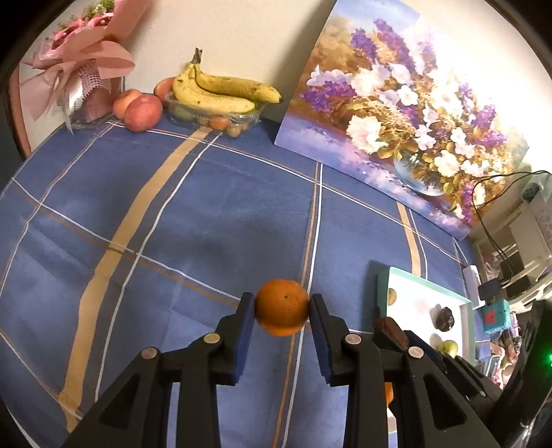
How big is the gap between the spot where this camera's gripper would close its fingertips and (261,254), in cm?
12.3

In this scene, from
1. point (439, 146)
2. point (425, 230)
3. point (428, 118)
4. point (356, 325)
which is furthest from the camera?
point (425, 230)

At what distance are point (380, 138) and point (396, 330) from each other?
338 millimetres

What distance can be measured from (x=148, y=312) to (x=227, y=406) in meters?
0.121

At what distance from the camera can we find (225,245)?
24.0cm

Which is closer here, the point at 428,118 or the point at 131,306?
the point at 131,306

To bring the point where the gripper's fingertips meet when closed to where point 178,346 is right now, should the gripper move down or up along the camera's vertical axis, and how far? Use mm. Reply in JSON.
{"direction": "down", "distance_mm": 66}

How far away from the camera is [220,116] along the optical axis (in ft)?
1.028

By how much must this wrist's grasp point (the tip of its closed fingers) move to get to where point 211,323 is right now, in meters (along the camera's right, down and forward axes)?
(-0.068, 0.046, 0.063)

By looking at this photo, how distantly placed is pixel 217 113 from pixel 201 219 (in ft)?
0.671

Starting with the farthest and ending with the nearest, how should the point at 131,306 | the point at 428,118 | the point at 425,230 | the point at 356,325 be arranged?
the point at 425,230 → the point at 428,118 → the point at 356,325 → the point at 131,306

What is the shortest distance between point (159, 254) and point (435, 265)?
479 mm

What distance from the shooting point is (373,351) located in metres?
0.065

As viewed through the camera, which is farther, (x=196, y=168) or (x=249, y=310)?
(x=196, y=168)

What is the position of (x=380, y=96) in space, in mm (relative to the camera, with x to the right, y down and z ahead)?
(176, -255, 275)

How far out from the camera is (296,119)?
332 millimetres

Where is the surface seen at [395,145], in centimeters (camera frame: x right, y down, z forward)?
(22.3, -18.6, 33.3)

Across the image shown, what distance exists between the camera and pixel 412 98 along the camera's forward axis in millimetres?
258

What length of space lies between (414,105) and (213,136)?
1.236 ft

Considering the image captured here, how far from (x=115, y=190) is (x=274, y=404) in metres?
0.329

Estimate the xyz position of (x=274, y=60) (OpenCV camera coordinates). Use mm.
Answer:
(-9, -358, 303)

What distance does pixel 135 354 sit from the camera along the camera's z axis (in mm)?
149

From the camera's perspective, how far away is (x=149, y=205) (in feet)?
0.755

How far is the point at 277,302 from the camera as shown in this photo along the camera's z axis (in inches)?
4.51

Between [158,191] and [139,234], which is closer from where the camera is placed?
[139,234]

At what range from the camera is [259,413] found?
15.9cm

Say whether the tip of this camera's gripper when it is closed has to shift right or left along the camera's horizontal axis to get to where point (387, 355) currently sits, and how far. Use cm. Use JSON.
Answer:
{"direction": "right", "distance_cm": 4.4}
